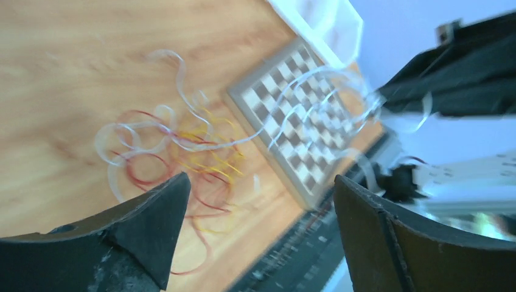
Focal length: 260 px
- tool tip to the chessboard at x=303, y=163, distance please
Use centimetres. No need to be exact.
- 40 centimetres
